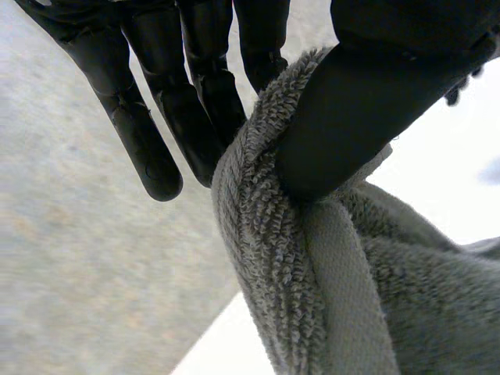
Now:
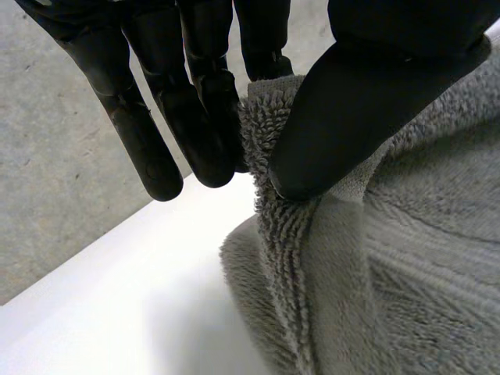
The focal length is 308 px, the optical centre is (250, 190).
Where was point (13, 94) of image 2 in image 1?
[136, 256]
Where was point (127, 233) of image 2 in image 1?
[223, 334]
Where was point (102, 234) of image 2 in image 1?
[205, 331]
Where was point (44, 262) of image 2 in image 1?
[174, 359]
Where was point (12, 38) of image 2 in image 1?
[130, 223]
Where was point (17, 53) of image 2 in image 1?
[134, 231]
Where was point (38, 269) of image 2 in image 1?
[171, 364]
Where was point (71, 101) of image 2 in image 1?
[169, 249]
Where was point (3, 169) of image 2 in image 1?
[140, 305]
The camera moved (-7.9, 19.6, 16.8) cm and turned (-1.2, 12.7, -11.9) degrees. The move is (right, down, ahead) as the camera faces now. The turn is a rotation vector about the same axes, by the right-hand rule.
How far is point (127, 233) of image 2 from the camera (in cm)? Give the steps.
In image 1: (223, 334)
Lens distortion: small
With the camera's turn undone = (223, 334) rotated by (1.2, -12.7, 11.9) degrees = (122, 318)
Disparity in y = 318 - 233 = 85 px
Pixels from centre = 318 - 190 = 128 px
Depth = (focal length * move down - pixels from centre * move ahead) / disparity = (308 * 19.6 - 128 * 16.8) / 85 = (6036.8 - 2150.4) / 85 = 3886.4 / 85 = 45.7 cm
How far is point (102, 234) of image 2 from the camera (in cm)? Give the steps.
In image 1: (205, 331)
Lens distortion: small
With the camera's turn undone = (205, 331) rotated by (1.2, -12.7, 11.9) degrees = (103, 313)
Disparity in y = 313 - 234 = 79 px
Pixels from centre = 313 - 190 = 123 px
Depth = (focal length * move down - pixels from centre * move ahead) / disparity = (308 * 19.6 - 123 * 16.8) / 79 = (6036.8 - 2066.4) / 79 = 3970.4 / 79 = 50.3 cm
